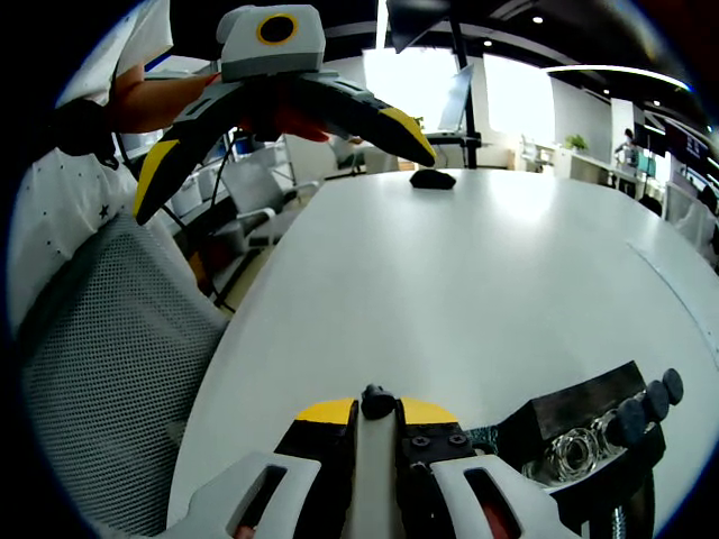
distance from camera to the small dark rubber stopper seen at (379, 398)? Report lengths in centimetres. The camera sees the small dark rubber stopper seen at (379, 398) at a depth of 11.5 centimetres.
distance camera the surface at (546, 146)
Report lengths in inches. From the lens, the surface at (546, 146) is about 102.7 inches away.
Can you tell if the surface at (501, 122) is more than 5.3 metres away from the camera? No.
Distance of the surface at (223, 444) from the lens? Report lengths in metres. The surface at (223, 444) appears at a camera distance of 0.105 metres.
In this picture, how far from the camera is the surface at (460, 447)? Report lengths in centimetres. The camera is separated from the surface at (460, 447) by 6.4 centimetres.
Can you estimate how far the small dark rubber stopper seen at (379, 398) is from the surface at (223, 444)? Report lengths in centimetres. The actual distance between the surface at (223, 444) and the small dark rubber stopper seen at (379, 398) is close to 10.7 centimetres.
